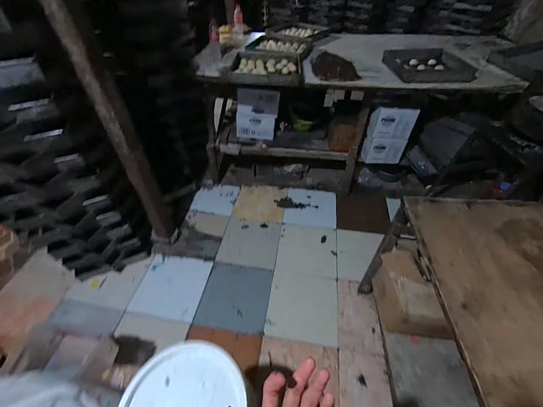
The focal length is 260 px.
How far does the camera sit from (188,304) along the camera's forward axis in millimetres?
1582

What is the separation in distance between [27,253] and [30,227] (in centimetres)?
58.0

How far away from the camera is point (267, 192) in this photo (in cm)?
229.1

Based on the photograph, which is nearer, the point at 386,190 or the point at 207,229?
the point at 207,229

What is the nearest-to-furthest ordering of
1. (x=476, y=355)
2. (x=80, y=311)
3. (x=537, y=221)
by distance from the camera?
1. (x=476, y=355)
2. (x=537, y=221)
3. (x=80, y=311)

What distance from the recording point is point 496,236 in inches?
34.96

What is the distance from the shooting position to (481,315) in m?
0.694

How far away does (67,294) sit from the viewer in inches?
65.98

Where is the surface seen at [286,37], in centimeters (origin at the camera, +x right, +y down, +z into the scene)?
(12.4, -139.1, 219.4)

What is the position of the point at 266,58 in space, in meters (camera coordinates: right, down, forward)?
(-0.035, -0.993, 1.800)

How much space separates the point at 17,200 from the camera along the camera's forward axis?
4.047 ft

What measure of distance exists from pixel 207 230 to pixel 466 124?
1.953 meters

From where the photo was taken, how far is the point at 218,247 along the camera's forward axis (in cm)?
183.2

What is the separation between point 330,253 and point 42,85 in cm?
166.5

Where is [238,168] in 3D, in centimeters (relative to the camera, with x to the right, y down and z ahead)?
(-31.0, -33.3, 248.1)

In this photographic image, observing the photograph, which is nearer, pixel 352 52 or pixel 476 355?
pixel 476 355

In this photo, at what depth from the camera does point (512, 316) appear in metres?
0.693

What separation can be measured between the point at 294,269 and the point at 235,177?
107.6cm

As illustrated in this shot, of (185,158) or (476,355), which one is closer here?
(476,355)

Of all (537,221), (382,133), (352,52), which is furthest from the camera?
(352,52)

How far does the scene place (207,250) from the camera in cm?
181.4

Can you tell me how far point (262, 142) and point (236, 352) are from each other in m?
1.535

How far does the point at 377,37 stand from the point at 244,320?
2.461 m
